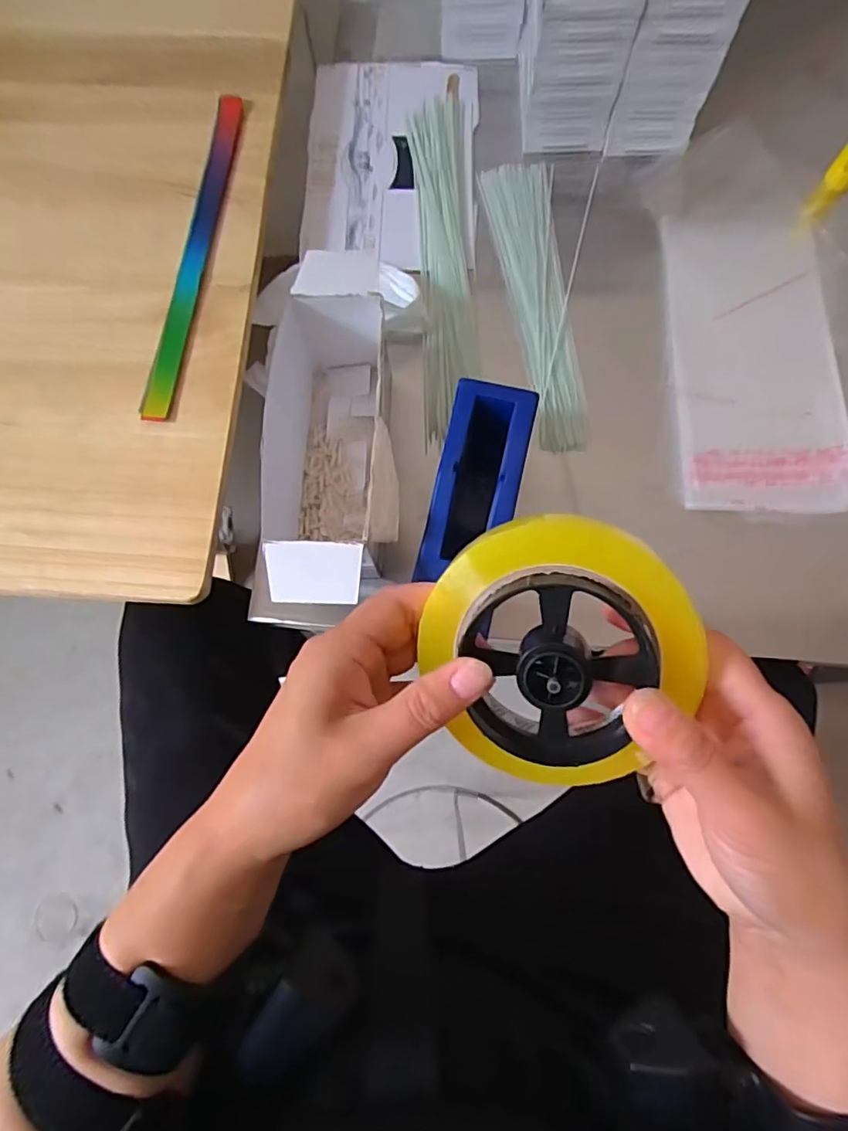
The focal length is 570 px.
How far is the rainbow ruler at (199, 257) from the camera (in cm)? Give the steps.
Edge pixels: (236, 97), (151, 422)
True span ≈ 31.0 cm
Span in the image = √((236 - 151)² + (422 - 97)²) = 336 px
Distance = focal length · true span / span in the image = 570 · 31.0 / 336 = 52.6 cm
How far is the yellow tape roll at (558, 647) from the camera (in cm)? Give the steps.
Edge pixels: (416, 651), (707, 651)
True span ≈ 12.2 cm
Span in the image = 707 - 416 = 291 px
Distance = focal length · true span / span in the image = 570 · 12.2 / 291 = 23.9 cm
